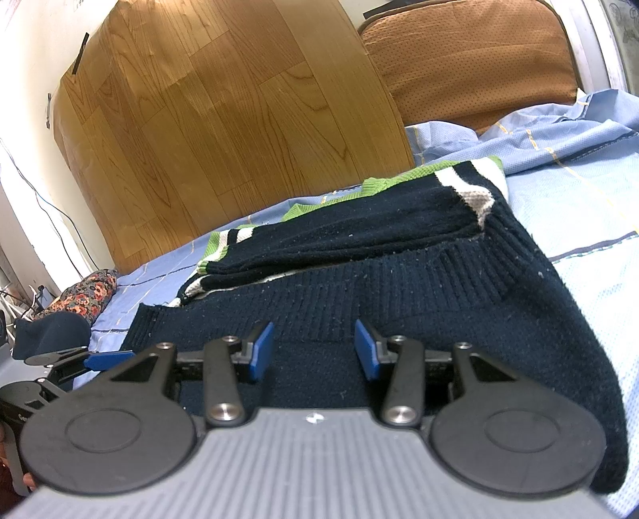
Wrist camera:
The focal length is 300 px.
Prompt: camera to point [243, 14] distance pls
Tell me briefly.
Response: It's roughly 32.0 cm from the lens.

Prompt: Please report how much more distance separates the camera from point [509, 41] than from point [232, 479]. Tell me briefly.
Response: 20.5 cm.

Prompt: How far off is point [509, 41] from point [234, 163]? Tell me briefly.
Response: Around 46.6 cm, point to point.

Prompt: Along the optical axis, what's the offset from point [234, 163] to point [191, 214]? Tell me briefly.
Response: Looks like 8.8 cm.

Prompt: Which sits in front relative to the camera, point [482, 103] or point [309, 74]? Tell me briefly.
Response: Looks like point [482, 103].

